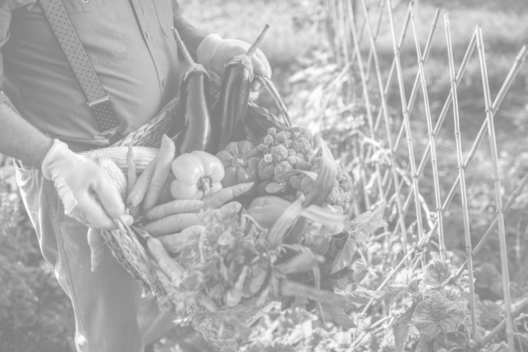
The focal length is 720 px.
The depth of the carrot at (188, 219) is 125.7 centimeters.
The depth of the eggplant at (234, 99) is 142.5 centimeters.
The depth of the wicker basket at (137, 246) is 115.4 centimeters.
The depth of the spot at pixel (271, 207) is 124.2 centimeters.
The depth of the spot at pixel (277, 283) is 107.5 centimeters.
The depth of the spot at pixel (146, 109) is 139.2 centimeters.
